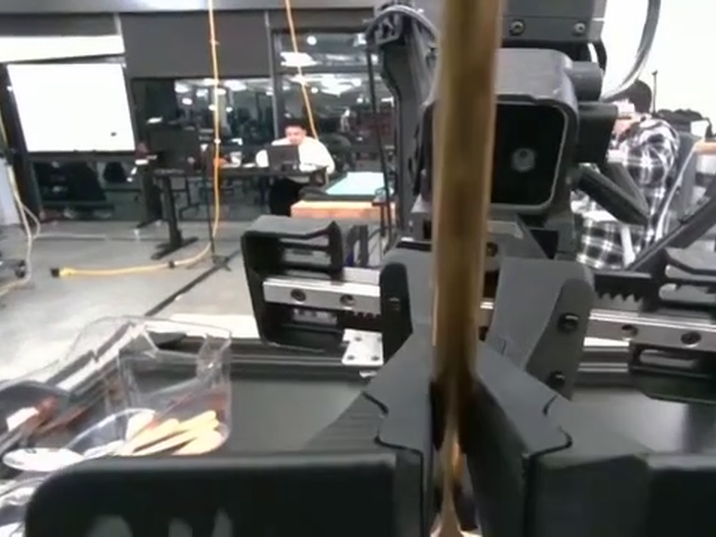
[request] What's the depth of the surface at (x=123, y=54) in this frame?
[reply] approx. 412.5 cm
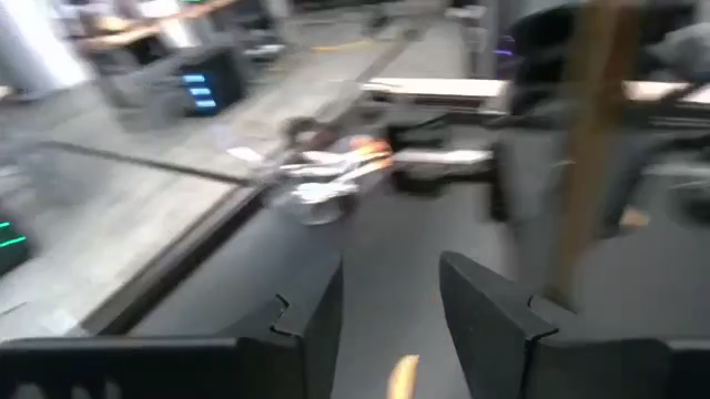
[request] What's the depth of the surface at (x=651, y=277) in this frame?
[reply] approx. 34.9 cm
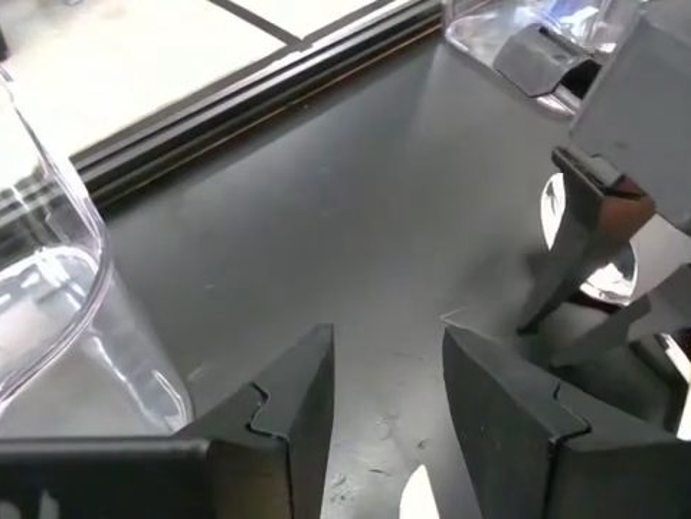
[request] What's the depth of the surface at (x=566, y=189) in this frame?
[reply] approx. 18.4 cm
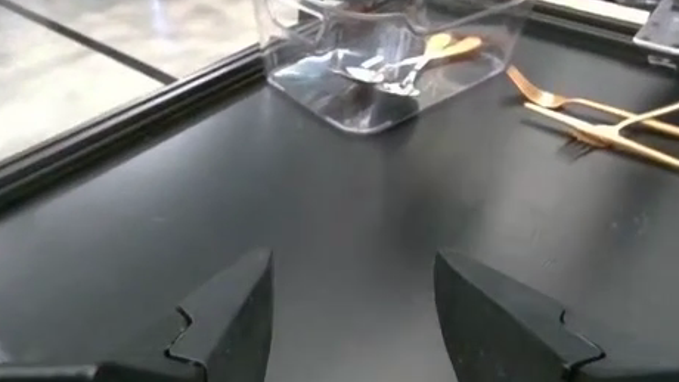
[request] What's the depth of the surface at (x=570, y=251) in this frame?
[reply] approx. 31.4 cm
